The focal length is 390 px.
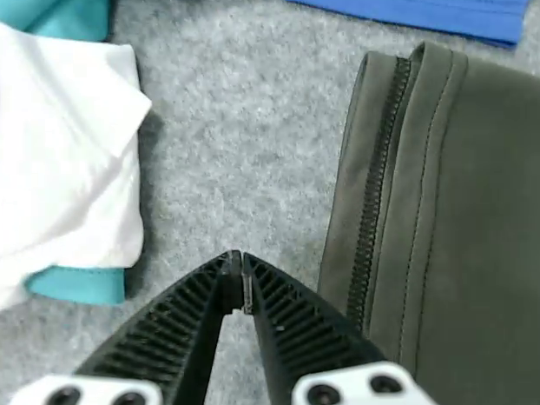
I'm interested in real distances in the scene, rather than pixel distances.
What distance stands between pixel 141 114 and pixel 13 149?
0.047 metres

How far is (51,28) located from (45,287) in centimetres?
9.6

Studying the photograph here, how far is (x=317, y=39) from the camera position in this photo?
17.1cm

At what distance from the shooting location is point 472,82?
15.5 centimetres

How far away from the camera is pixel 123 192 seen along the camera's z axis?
14.6 centimetres

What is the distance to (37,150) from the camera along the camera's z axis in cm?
12.9

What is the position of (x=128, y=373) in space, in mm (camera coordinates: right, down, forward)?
(-28, 34, 79)

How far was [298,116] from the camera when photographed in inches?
6.55

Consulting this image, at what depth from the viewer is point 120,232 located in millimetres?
143

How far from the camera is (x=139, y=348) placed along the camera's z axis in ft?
0.284

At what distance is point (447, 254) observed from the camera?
15.5 centimetres

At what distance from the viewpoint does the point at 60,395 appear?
72 millimetres

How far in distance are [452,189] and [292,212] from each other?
2.48 inches

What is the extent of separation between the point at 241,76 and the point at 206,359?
11.7 centimetres

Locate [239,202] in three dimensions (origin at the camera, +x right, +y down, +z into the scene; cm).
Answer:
(-1.3, 0.0, 16.2)

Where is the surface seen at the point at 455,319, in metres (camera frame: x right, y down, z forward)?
(0.069, 0.044, 0.151)

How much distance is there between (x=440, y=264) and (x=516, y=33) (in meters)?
0.104

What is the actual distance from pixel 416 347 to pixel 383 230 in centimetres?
4.4
